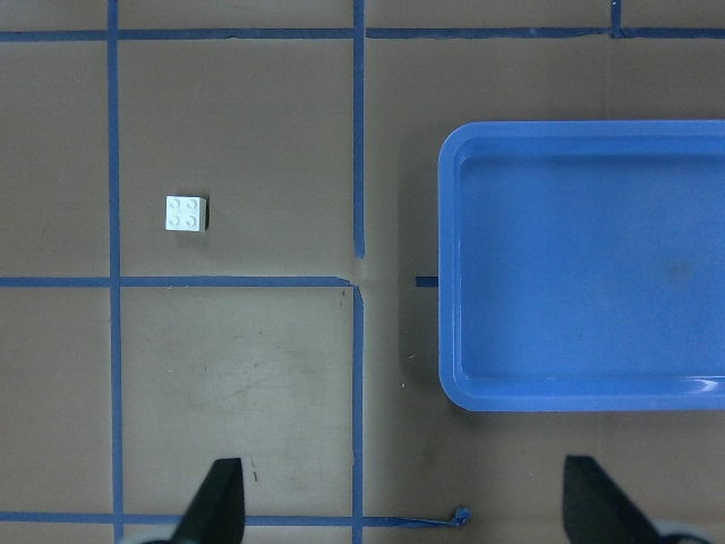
Check whether the width of the block is under 77 millimetres.
Yes.

Can you tell how far the block is from the camera? (in mm) Use a full sentence.
Relative to the camera, the block sits at a depth of 505 millimetres.

